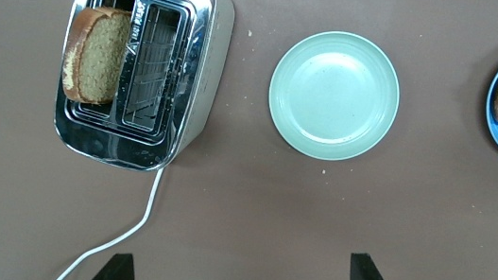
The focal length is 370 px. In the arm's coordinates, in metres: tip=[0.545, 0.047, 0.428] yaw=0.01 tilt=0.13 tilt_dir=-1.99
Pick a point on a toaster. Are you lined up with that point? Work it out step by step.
Toaster: at (141, 52)
Going straight down, the gripper lands at: (274, 106)
Error right in the image ≈ -0.143 m
Error up in the image ≈ 0.089 m
Image right, in the arm's axes = (cos(yaw), sin(yaw)) = (cos(0.01), sin(0.01)) = (1.000, 0.010)
Image up, in the arm's axes = (-sin(yaw), cos(yaw)) = (-0.010, 1.000)
Move = error right × image right + error up × image up = -0.143 × (1.000, 0.010) + 0.089 × (-0.010, 1.000) = (-0.144, 0.088) m
Target = tip + move = (0.545, 0.047) + (-0.144, 0.088) = (0.401, 0.135) m
Distance to move = √((-0.144)² + 0.088²) = 0.169 m
Lined up (within 0.02 m)? 0.169 ≥ 0.02, so no
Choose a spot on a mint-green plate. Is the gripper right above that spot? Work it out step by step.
Mint-green plate: at (335, 95)
Going straight down, the gripper lands at: (274, 106)
Error right in the image ≈ 0.096 m
Error up in the image ≈ 0.014 m
Image right, in the arm's axes = (cos(yaw), sin(yaw)) = (cos(0.01), sin(0.01)) = (1.000, 0.010)
Image up, in the arm's axes = (-sin(yaw), cos(yaw)) = (-0.010, 1.000)
Move = error right × image right + error up × image up = 0.096 × (1.000, 0.010) + 0.014 × (-0.010, 1.000) = (0.096, 0.015) m
Target = tip + move = (0.545, 0.047) + (0.096, 0.015) = (0.641, 0.062) m
Distance to move = √(0.096² + 0.015²) = 0.097 m
Lined up (within 0.02 m)? 0.097 ≥ 0.02, so no
